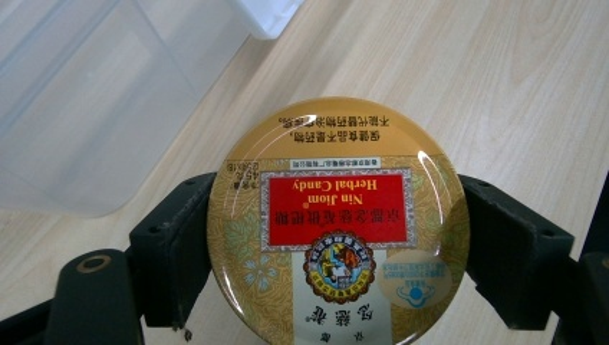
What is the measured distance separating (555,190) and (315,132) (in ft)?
0.59

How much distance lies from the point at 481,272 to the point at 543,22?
0.22m

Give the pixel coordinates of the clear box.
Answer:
(86, 108)

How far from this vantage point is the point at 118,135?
0.15m

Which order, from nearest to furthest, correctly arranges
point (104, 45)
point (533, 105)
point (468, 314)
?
1. point (104, 45)
2. point (468, 314)
3. point (533, 105)

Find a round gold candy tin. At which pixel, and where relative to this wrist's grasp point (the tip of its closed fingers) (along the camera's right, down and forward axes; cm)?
(335, 227), offset (-0.2, 0.6, -3.8)

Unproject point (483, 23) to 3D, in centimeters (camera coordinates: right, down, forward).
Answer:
(12.1, -10.1, 21.0)

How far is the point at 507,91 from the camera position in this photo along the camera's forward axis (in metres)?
0.20

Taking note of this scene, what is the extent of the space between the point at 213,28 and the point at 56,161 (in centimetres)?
10.4

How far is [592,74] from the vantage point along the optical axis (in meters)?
0.20

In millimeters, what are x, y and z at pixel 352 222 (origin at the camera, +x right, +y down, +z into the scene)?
(12, 12, 76)

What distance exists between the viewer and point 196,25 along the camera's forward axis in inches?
6.34

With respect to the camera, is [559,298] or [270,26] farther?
[270,26]

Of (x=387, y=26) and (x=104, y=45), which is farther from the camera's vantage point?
(x=387, y=26)

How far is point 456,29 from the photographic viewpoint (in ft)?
0.68

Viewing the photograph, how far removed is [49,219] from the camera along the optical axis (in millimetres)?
173

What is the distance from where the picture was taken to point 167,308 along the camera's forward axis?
6.7cm

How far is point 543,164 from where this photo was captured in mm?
187

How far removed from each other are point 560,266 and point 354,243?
0.04 metres
